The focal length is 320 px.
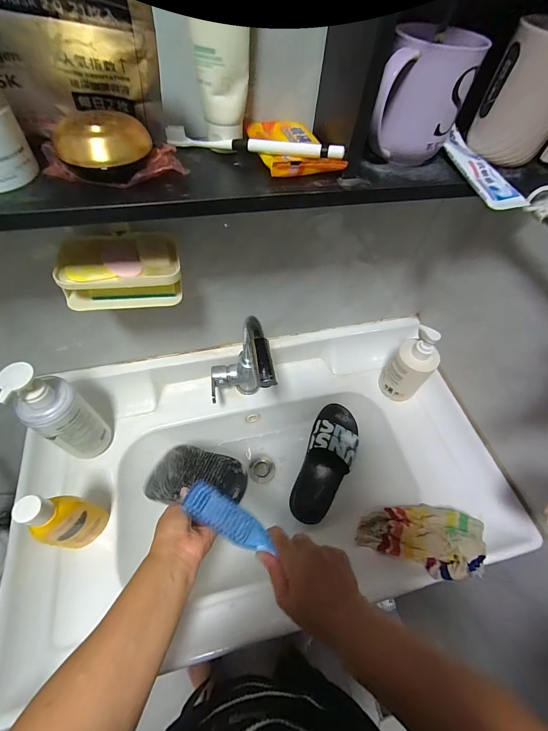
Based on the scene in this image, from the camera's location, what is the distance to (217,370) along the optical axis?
628mm

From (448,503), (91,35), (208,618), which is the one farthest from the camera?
(448,503)

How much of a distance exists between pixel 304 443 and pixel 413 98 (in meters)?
0.595

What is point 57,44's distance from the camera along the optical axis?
0.830 ft

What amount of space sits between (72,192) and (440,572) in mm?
661

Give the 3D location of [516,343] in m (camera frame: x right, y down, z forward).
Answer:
(0.393, -0.035, 0.520)

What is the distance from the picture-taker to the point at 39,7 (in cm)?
23.0

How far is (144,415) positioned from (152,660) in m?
0.413

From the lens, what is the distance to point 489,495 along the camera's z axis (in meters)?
0.573

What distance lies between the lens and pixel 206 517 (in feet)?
1.297

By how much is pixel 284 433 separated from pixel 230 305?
32.5 cm

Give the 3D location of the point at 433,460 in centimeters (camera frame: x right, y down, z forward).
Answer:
(32.5, 19.4, 65.4)

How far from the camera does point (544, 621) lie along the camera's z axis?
0.579m

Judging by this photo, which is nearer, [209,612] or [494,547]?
[209,612]

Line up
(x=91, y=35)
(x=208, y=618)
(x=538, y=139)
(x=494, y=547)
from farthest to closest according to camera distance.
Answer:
(x=494, y=547), (x=208, y=618), (x=538, y=139), (x=91, y=35)

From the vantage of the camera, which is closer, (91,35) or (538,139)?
(91,35)

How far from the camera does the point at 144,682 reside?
297 mm

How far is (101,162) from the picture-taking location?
0.904 ft

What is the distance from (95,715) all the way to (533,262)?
721mm

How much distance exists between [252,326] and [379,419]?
37.8cm

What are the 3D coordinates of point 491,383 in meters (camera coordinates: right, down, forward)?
(0.391, 0.032, 0.576)

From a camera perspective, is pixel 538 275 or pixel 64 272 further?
pixel 538 275

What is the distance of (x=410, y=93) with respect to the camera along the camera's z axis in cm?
29.2
